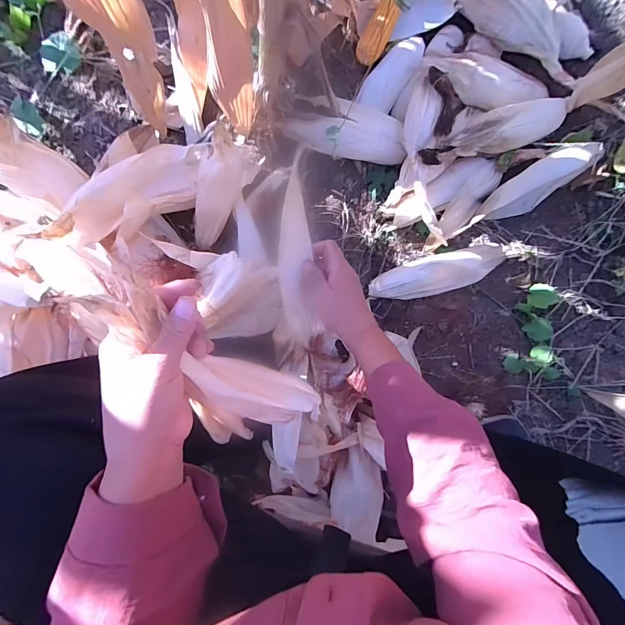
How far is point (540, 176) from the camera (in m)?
0.570
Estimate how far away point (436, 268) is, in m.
0.609
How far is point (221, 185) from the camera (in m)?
0.507
